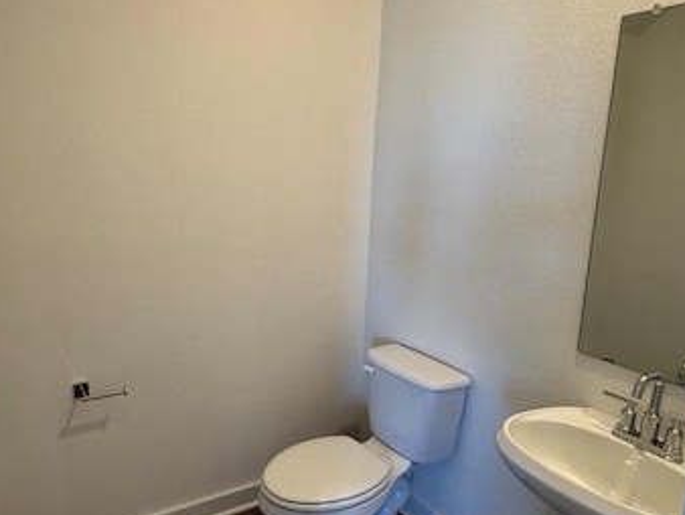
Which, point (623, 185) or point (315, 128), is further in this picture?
point (315, 128)

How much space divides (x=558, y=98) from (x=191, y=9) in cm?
118

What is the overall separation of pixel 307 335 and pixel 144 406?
731 mm

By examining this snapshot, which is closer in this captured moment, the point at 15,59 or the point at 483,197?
the point at 15,59

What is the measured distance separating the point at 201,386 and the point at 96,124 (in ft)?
3.44

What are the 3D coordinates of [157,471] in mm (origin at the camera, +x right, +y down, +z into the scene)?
(-738, 834, 1843)

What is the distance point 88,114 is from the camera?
1.47 meters

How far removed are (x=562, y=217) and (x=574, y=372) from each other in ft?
1.49

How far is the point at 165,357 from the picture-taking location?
1779 millimetres

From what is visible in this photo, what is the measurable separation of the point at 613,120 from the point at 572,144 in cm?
11

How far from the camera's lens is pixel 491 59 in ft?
5.63

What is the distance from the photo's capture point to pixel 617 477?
4.64ft

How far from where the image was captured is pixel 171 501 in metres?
1.91

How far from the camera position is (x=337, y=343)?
2.26m

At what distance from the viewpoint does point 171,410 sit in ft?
6.02

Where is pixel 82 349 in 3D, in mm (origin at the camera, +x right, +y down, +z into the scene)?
(-913, 321, 1587)

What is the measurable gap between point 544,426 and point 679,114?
34.0 inches

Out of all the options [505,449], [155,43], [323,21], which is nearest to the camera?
[505,449]

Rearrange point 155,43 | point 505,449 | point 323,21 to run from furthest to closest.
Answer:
point 323,21
point 155,43
point 505,449

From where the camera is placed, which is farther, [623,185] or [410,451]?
[410,451]

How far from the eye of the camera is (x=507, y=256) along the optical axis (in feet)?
5.71

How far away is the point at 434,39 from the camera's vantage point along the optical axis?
6.15 feet

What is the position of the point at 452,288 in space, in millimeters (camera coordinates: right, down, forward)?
(366, 113, 1910)
